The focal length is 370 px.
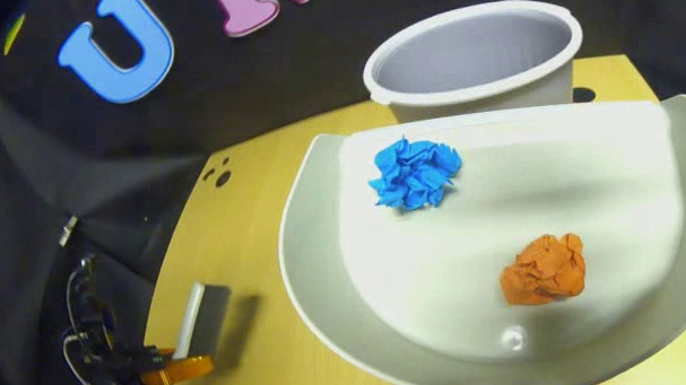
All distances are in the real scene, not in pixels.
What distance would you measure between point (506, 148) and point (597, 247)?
0.073 metres

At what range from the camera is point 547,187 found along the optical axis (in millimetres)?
149

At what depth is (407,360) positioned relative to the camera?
13.0 centimetres

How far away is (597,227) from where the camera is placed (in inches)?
5.08

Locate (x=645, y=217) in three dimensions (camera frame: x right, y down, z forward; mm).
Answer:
(131, 11, 117)

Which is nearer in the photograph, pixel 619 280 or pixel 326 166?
pixel 619 280

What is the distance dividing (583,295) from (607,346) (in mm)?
29

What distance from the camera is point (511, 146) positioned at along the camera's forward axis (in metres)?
0.166

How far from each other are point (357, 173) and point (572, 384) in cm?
16.1

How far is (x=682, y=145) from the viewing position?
0.365 feet

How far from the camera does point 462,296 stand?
0.488ft

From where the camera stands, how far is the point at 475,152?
0.575 ft

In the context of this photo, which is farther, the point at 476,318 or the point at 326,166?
the point at 326,166

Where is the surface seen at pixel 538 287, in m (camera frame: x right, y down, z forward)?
(0.079, 0.046, 0.130)

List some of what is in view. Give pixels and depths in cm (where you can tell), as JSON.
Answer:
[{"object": "bin", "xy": [475, 57]}, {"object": "white dustpan", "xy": [630, 255], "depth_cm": 11.4}, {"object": "orange wad", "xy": [543, 269], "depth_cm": 12.9}, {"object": "broom", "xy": [196, 321]}, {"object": "blue paper wad", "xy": [416, 173], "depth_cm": 17.9}]

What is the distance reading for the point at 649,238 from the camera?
0.112 meters
